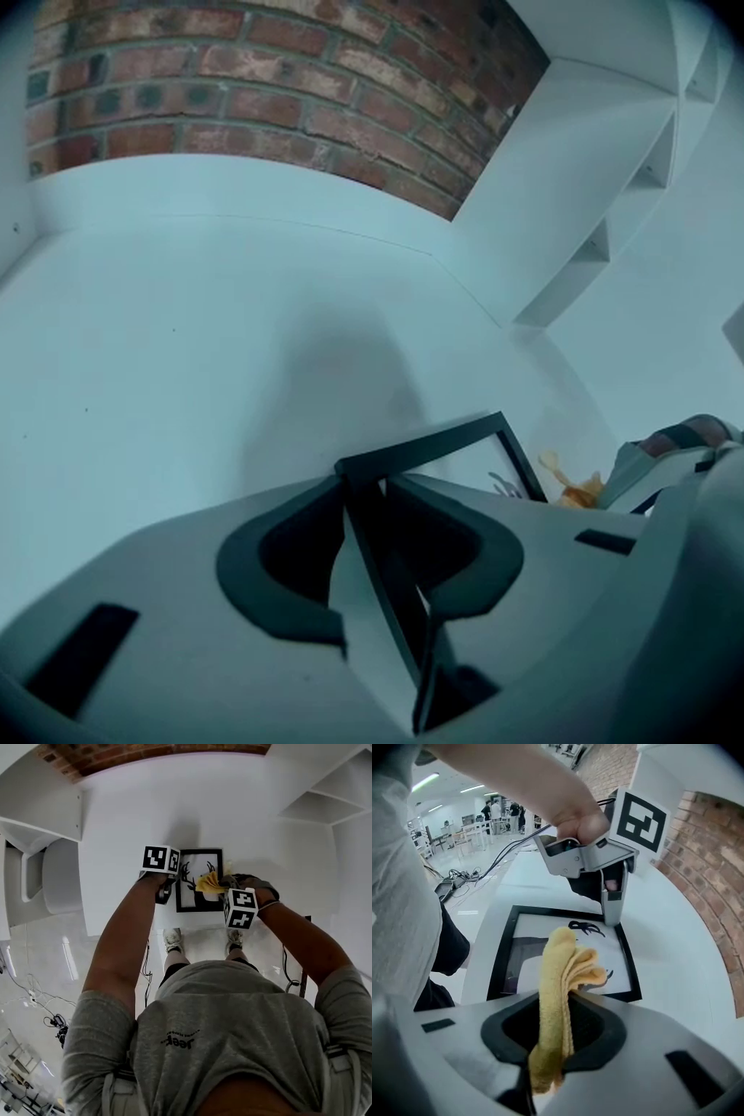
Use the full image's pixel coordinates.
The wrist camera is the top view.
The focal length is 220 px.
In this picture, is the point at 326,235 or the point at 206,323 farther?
the point at 326,235

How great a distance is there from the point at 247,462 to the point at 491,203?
1.610 ft

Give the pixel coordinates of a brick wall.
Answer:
(259, 87)

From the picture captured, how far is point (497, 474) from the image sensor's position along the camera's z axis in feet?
0.454

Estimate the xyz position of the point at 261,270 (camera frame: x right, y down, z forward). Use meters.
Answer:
(-0.098, -0.090, 0.171)

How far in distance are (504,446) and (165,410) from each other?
0.736ft

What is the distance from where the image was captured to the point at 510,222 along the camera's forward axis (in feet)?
0.962

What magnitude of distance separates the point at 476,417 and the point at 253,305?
0.633 ft

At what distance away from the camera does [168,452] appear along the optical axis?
0.233 feet

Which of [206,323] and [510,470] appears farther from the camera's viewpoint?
[510,470]

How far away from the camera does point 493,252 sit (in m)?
0.332

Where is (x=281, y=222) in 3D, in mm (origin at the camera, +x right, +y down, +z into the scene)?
(-125, -209, 256)

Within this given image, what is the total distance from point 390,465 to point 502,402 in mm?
143

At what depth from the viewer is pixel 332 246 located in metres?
0.260

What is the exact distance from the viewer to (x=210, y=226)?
189mm

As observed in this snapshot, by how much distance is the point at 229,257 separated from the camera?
0.167m

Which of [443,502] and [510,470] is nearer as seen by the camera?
[443,502]

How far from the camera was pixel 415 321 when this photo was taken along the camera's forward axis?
22.0 cm
